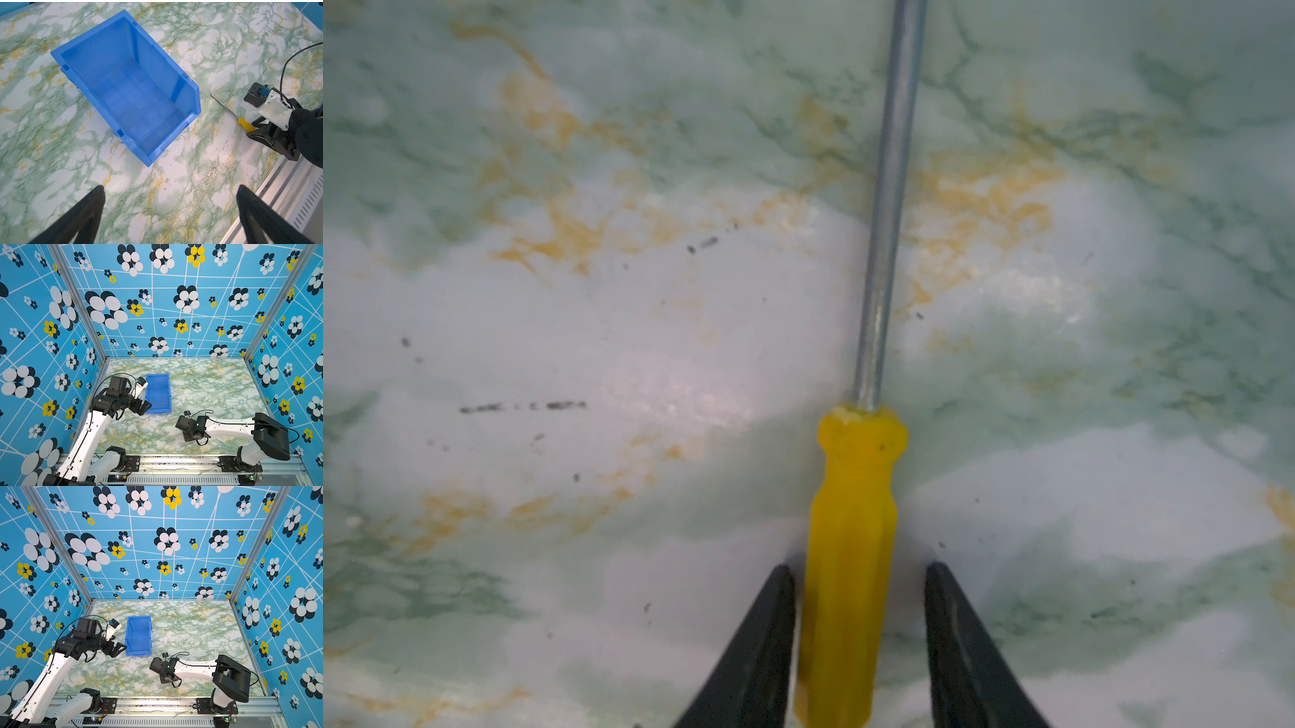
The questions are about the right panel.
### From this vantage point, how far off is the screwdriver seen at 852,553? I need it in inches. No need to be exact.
About 3 inches

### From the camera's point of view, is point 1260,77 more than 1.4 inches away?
Yes

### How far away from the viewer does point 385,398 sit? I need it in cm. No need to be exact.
About 10 centimeters

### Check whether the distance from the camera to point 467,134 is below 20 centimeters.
Yes

